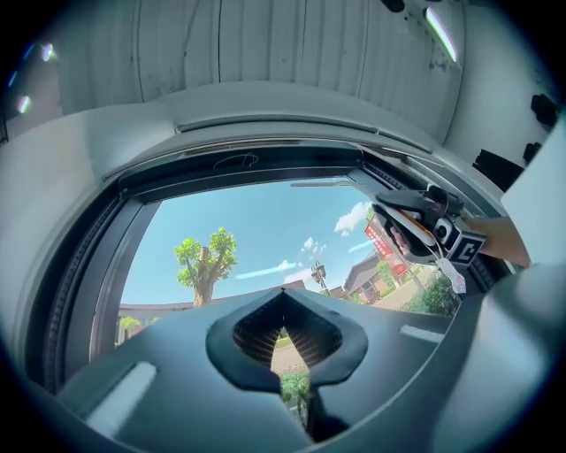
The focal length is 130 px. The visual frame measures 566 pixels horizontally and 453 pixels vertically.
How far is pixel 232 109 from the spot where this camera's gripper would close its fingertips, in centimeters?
106.4

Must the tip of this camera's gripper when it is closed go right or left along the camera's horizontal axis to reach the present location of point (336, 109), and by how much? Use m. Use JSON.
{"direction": "right", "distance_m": 0.443}

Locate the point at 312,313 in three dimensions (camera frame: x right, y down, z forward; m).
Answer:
(0.018, 0.052, 0.068)

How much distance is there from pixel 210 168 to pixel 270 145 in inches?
6.33

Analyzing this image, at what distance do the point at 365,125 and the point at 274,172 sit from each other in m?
1.292

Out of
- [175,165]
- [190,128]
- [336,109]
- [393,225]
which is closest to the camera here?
[393,225]

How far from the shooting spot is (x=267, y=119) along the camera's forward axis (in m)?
0.774

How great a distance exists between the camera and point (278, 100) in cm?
75.7

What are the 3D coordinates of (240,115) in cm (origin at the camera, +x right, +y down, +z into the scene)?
(-27.3, -72.1, 72.4)

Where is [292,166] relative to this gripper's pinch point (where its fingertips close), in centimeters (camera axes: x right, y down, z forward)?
(1.8, -20.2, 22.2)

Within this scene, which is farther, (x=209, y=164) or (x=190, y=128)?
(x=190, y=128)

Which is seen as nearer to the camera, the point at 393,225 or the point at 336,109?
the point at 393,225

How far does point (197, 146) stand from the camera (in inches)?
9.28

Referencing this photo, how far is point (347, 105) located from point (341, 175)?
1.006 m

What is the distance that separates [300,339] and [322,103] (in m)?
1.320

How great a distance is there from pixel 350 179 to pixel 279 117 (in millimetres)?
721

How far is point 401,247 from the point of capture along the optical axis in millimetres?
160

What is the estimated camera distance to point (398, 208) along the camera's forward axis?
15.9cm

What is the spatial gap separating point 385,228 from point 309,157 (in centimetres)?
27.4

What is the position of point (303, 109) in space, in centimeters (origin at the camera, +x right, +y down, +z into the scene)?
(16.1, -86.0, 81.6)

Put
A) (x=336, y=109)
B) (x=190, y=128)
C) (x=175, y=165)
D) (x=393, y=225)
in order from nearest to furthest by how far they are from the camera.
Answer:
(x=393, y=225), (x=175, y=165), (x=190, y=128), (x=336, y=109)

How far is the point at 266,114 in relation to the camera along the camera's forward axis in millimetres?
764

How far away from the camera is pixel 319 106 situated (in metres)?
0.833

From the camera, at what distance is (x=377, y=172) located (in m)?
0.348

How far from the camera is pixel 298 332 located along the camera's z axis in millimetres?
82
